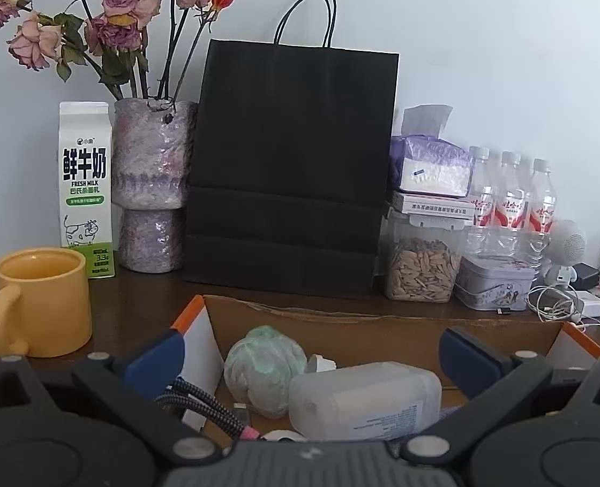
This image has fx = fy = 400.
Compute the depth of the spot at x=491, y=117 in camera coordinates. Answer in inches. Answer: Approximately 22.9 inches
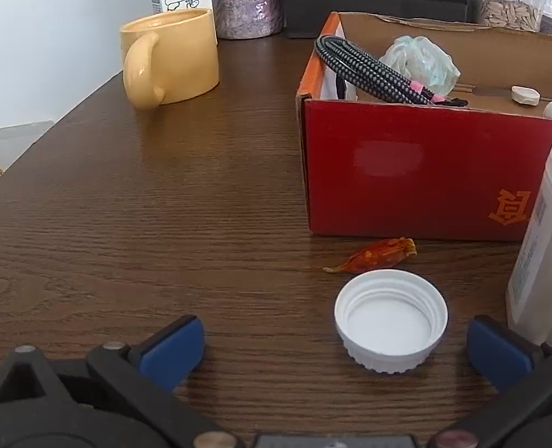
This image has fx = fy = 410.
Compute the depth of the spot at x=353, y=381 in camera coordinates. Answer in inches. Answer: Approximately 5.5 inches
